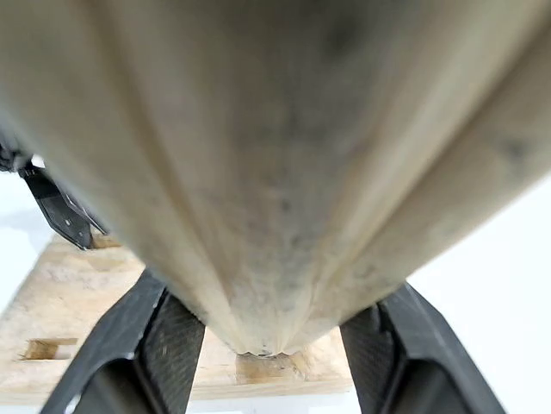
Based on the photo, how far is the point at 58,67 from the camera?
3.3cm

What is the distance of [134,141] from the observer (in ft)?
0.126

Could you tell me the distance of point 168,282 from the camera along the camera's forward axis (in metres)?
0.062

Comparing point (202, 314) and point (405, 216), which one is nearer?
point (405, 216)

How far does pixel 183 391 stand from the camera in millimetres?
70

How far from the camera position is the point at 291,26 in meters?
0.030

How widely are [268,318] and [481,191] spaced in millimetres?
53

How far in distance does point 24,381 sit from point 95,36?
20.3 centimetres

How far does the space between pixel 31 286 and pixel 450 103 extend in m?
0.266

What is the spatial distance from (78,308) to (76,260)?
0.157 feet

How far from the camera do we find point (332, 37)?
31 mm

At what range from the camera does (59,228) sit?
0.217 metres

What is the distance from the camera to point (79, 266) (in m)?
0.206

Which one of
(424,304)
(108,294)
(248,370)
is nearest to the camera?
(424,304)

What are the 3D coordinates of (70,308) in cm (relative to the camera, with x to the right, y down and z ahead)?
(-14.0, 5.9, 18.1)

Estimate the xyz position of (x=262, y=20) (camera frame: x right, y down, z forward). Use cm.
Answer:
(-0.1, -2.3, 3.0)

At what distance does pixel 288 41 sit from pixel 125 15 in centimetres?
2.0

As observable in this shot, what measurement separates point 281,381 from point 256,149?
12.9 centimetres

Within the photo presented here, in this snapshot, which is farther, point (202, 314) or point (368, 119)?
point (202, 314)

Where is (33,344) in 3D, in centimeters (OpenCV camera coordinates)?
(-15.2, 7.7, 16.4)

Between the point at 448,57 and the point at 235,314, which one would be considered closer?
the point at 448,57

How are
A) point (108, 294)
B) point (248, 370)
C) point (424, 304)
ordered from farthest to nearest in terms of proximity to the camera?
point (108, 294)
point (248, 370)
point (424, 304)

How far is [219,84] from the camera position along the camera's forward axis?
34mm
